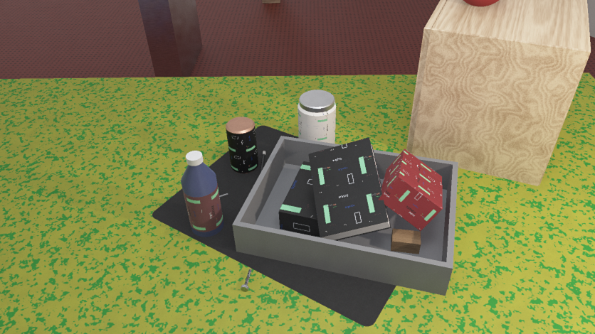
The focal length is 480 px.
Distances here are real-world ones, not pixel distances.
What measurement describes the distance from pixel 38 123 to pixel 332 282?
959 mm

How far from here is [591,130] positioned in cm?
124.8

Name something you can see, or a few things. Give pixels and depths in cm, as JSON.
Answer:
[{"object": "box", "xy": [412, 190], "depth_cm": 86.8}, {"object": "bottle", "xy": [201, 196], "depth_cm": 91.7}, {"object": "jar", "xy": [317, 116], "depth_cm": 108.8}, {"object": "block", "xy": [406, 241], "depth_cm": 92.0}]

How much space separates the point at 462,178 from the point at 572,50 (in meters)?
0.352

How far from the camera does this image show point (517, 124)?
1017 mm

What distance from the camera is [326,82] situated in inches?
58.13

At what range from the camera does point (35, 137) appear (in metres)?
1.280

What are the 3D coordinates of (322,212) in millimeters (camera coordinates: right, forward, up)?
(48, 918, -87)

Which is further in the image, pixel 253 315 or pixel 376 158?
pixel 376 158

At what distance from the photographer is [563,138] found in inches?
48.09

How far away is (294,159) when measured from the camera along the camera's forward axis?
45.19 inches

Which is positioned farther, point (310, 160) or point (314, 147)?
point (314, 147)

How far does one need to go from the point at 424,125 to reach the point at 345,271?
1.358 ft

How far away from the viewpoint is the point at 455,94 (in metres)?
1.036

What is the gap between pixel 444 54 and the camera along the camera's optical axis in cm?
99.3

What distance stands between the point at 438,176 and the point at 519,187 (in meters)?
0.225

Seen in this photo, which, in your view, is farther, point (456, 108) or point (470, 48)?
point (456, 108)

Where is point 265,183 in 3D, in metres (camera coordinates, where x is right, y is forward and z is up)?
(-0.068, 1.034, -0.036)
